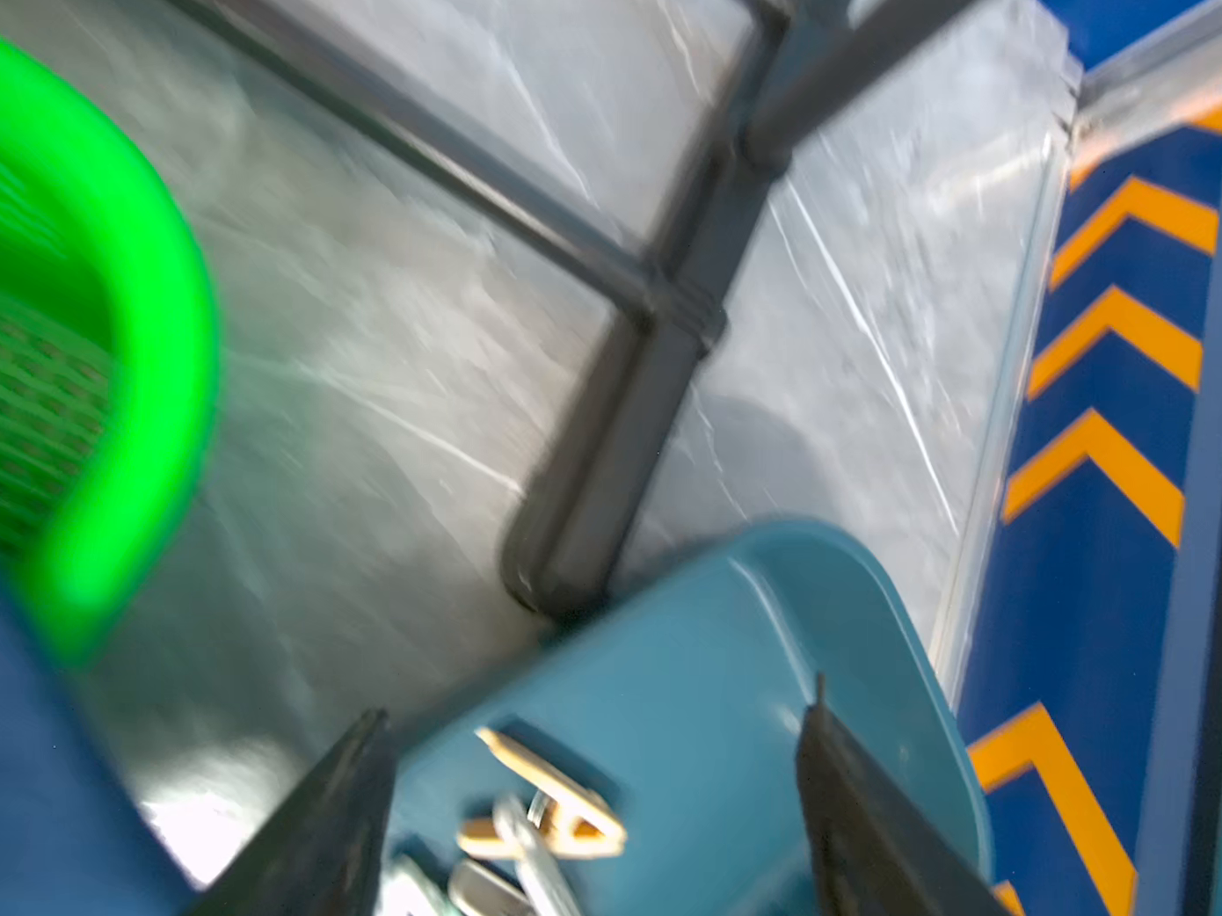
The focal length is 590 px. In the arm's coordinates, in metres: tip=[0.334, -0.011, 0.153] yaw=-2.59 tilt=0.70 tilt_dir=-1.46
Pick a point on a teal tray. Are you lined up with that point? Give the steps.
Teal tray: pixel (683, 644)
Where the gripper would land, going straight down: (474, 602)
Gap right in the image ≈ 0.088 m
Gap up in the image ≈ -0.019 m
Image right, in the arm's axes = (cos(yaw), sin(yaw)) = (cos(-2.59), sin(-2.59)) = (-0.852, -0.524)
Image up, in the arm's axes = (-sin(yaw), cos(yaw)) = (0.524, -0.852)
Move = gap right × image right + gap up × image up = 0.088 × (-0.852, -0.524) + (-0.019) × (0.524, -0.852) = (-0.085, -0.030) m
Goal = tip + move = (0.334, -0.011) + (-0.085, -0.030) = (0.249, -0.041) m
Length of the move = √((-0.085)² + (-0.030)²) = 0.090 m
Lined up (within 0.02 m)? 0.090 ≥ 0.02, so no
